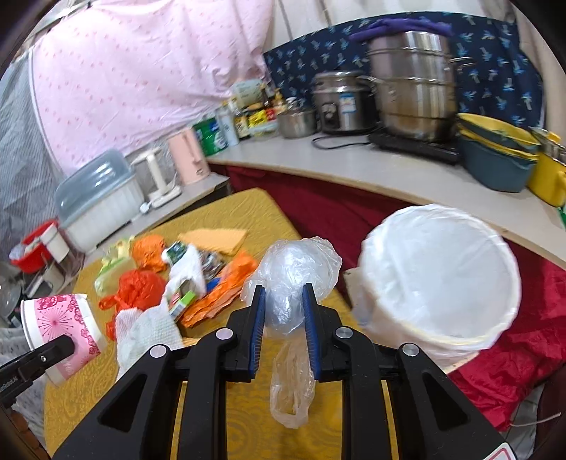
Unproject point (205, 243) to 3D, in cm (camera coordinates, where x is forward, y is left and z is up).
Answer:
(39.7, 15.0, -1.2)

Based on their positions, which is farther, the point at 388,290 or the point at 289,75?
the point at 289,75

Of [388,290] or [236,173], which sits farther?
[236,173]

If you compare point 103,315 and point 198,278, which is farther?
point 103,315

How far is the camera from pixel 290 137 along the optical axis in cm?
86.8

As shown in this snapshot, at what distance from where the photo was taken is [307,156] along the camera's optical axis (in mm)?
631

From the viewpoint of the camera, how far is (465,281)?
0.305m

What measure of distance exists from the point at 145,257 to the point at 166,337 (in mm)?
239

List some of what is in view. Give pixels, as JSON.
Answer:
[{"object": "crumpled clear plastic bag", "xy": [294, 272]}]

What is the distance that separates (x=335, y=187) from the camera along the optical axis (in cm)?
62.3

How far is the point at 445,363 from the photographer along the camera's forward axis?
19.1 cm

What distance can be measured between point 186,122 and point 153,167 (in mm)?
410

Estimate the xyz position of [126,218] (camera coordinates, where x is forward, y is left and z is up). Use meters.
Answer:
(0.704, 0.627, 0.076)

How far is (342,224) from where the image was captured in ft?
2.322

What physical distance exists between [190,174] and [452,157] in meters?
0.957

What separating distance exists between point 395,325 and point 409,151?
0.502 m

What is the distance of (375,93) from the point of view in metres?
0.491

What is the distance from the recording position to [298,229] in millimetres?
887
